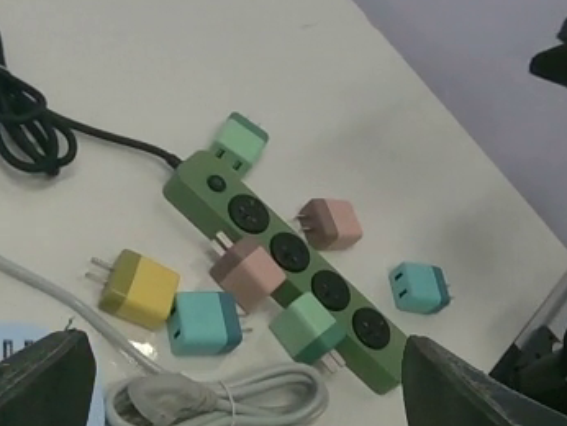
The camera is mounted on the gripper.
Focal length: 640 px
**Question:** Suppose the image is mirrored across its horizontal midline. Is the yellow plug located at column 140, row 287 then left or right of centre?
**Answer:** left

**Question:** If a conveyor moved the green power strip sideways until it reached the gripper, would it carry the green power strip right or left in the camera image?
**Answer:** right

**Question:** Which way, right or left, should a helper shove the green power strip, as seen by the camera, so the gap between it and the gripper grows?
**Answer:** left

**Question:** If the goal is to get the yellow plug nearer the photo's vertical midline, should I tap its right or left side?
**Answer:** left

